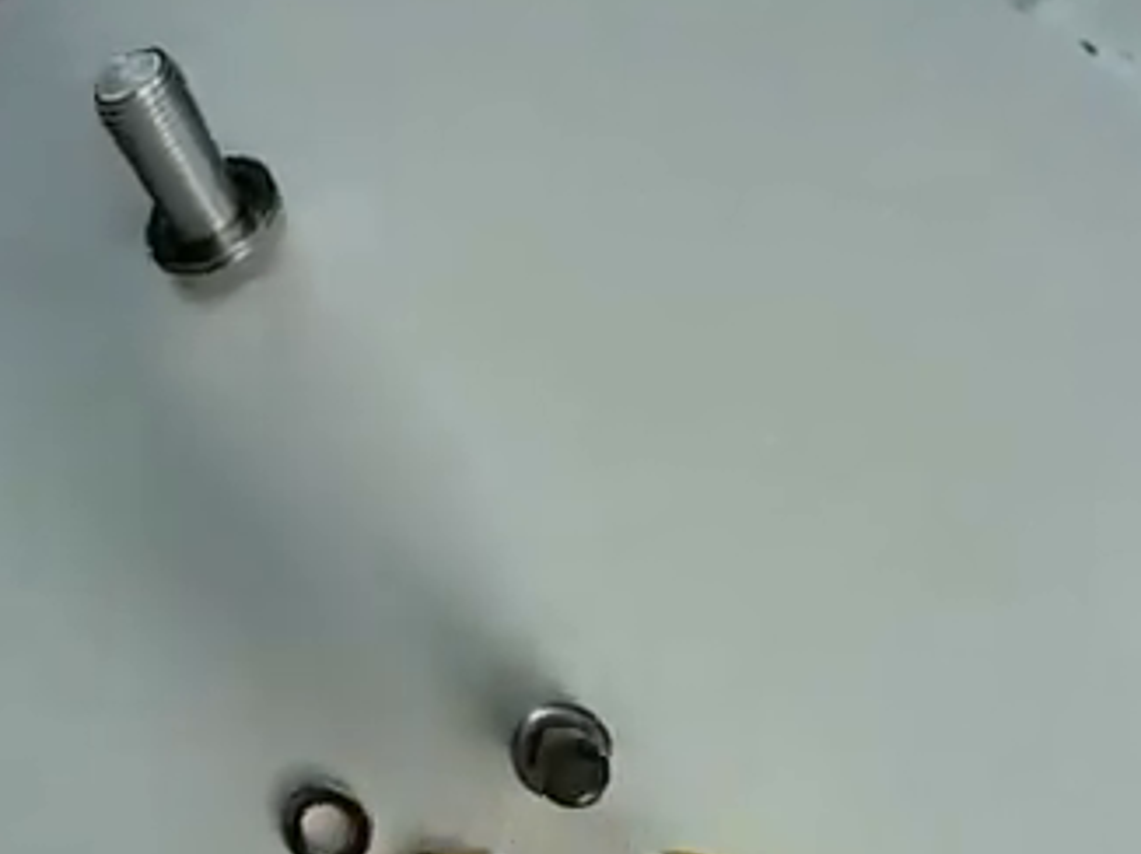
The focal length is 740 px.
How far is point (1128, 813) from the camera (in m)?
0.137
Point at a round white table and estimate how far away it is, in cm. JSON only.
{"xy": [869, 323], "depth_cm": 16.7}
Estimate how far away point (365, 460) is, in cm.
15.6
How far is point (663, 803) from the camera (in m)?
0.139
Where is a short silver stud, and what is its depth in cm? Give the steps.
Position in the image: (561, 750)
Edges: (512, 754), (610, 754)
Apparent span = 610 - 512 = 98 px
True span ≈ 1.9 cm
Depth = focal length × true span / apparent span = 740 × 1.9 / 98 = 14.3 cm
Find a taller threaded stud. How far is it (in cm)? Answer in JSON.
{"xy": [183, 166], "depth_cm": 12.8}
